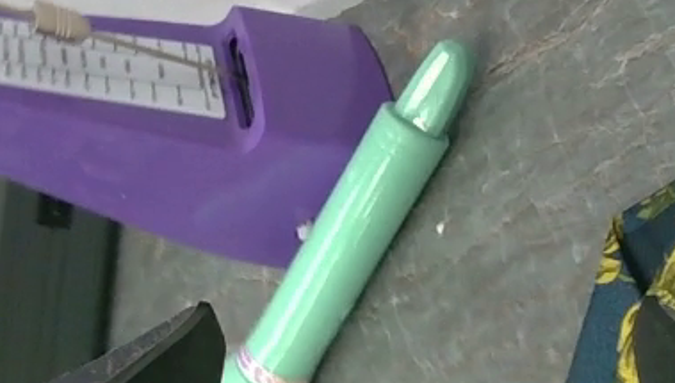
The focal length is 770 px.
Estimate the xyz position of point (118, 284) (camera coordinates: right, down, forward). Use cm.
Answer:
(-17.4, 7.6, 64.6)

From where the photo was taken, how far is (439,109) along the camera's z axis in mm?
302

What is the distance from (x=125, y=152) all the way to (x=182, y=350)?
203 millimetres

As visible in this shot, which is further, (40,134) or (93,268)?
(93,268)

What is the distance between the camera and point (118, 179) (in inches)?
13.03

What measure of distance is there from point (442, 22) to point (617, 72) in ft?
0.340

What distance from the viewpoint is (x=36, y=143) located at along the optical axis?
0.311 meters

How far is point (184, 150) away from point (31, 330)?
1.165 ft

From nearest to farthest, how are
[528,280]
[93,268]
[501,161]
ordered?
[528,280] < [501,161] < [93,268]

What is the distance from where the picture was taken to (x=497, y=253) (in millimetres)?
286

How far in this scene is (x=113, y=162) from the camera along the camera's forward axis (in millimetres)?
323

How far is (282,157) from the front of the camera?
0.331 m

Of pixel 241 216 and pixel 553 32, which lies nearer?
pixel 553 32

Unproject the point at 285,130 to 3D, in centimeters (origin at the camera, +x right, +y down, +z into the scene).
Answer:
(-2.0, -2.5, 32.5)

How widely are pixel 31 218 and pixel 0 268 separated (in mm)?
43

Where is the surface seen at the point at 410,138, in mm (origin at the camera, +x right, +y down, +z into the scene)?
(30, -21, 304)

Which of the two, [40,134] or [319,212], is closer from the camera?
[40,134]

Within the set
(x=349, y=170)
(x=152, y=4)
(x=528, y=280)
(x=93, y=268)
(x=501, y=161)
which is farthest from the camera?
(x=93, y=268)

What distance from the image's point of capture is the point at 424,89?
0.301 metres

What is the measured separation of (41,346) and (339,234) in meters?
0.379

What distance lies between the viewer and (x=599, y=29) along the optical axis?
26.3cm

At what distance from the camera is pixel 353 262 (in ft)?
1.086

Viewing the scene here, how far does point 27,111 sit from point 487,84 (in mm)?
174
